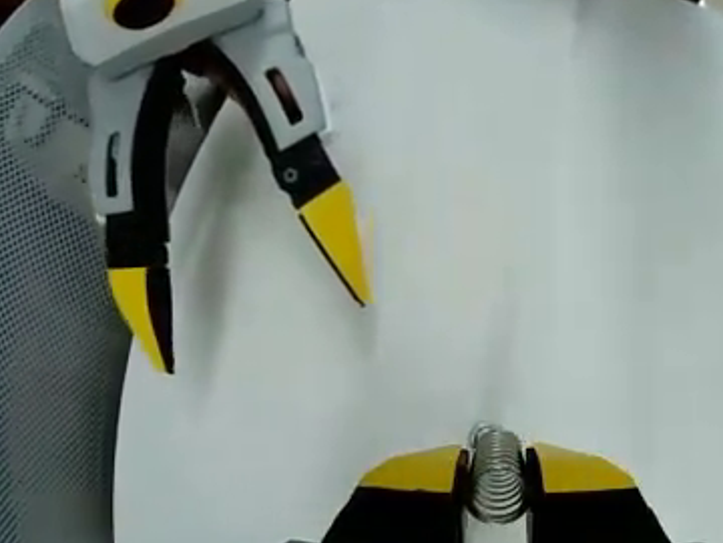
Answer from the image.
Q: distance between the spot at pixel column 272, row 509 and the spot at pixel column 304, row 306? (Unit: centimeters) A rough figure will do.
11 centimetres
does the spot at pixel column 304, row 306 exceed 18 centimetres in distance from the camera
yes
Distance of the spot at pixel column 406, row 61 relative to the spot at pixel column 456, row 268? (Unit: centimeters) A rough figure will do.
16 centimetres
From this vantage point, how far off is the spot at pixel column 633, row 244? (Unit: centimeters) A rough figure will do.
20 centimetres
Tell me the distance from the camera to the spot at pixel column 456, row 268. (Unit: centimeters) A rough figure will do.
22 centimetres
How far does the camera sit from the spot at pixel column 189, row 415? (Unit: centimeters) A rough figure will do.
22 centimetres
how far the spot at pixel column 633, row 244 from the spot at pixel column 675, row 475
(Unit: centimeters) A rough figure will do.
13 centimetres
